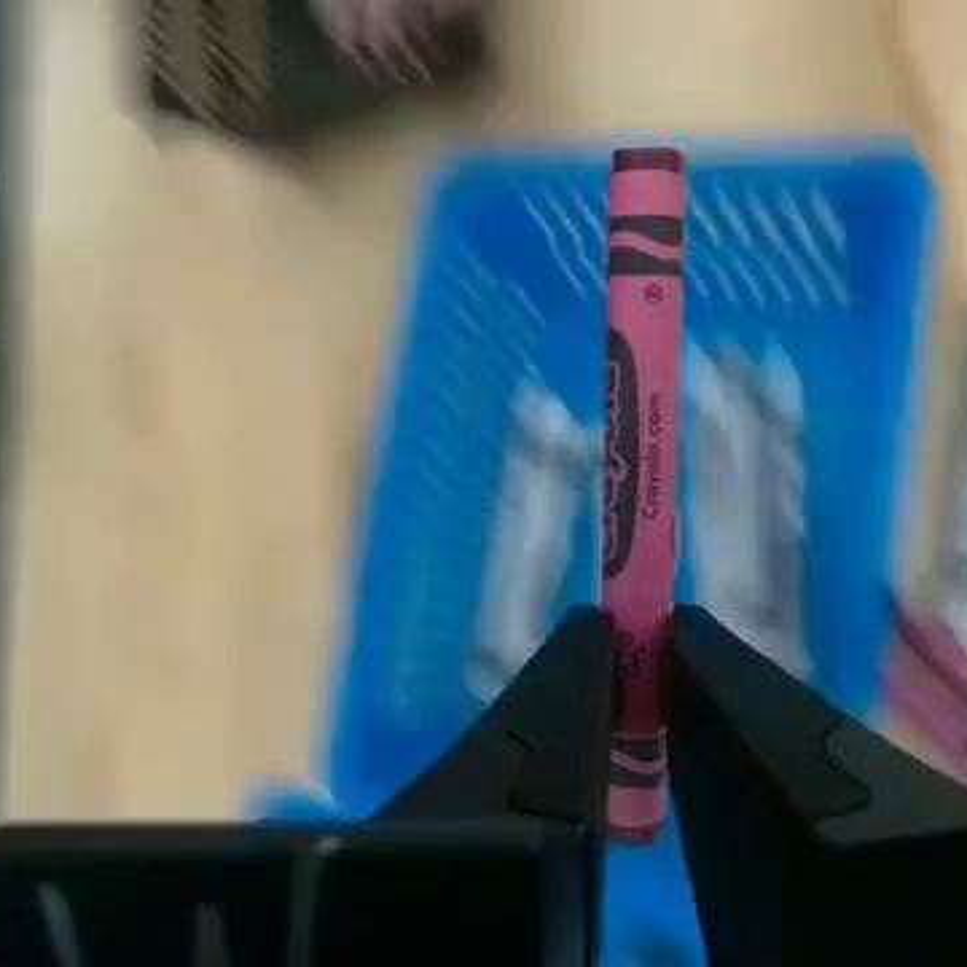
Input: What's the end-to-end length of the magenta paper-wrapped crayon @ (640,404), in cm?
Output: 7.8 cm.
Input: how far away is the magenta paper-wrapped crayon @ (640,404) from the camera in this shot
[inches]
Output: 3.7 in.
